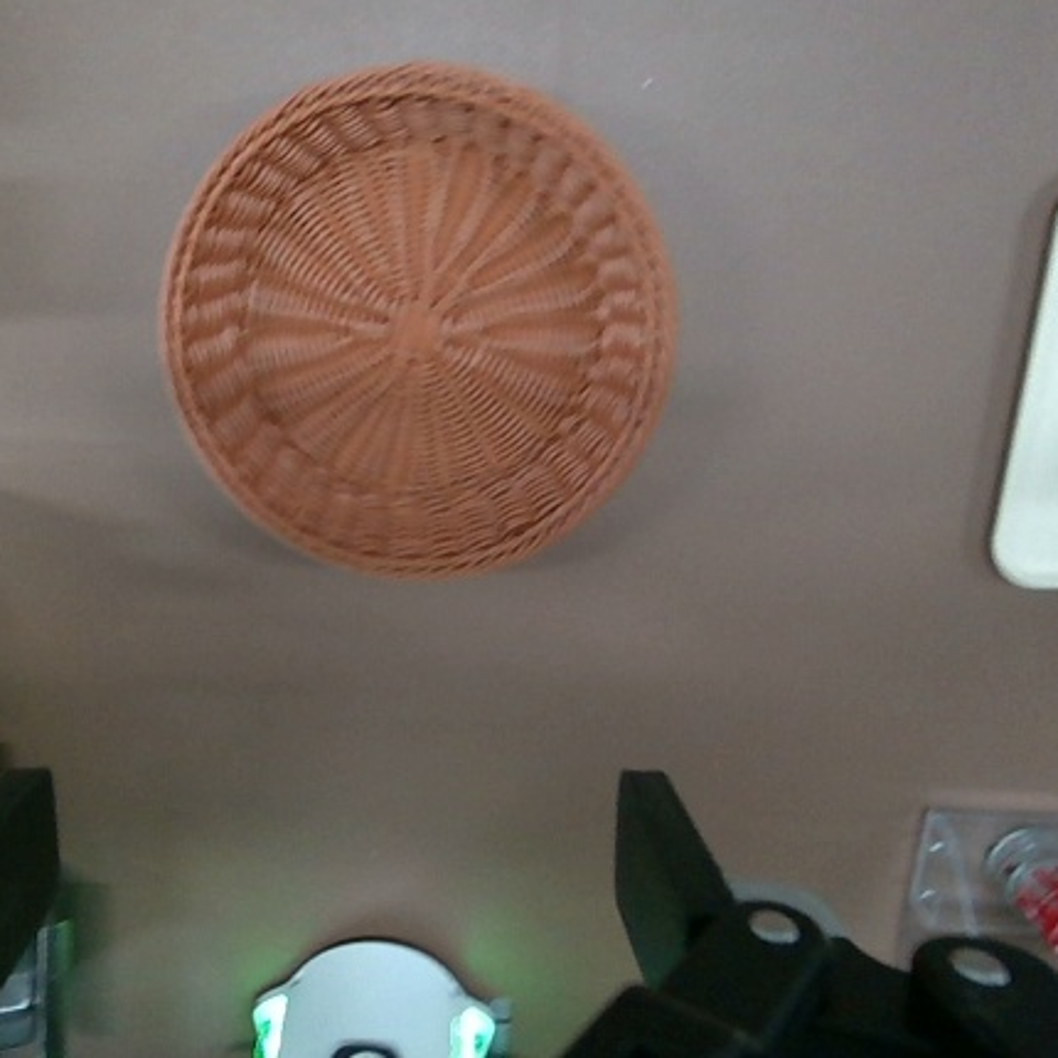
(1) Is the basket at (419, 323) small enough across to fit a 200 mm opening?
Solution: No
(2) Find the depth of the basket at (419, 323). Report lengths in mm. Leave out the unit.
Solution: 582
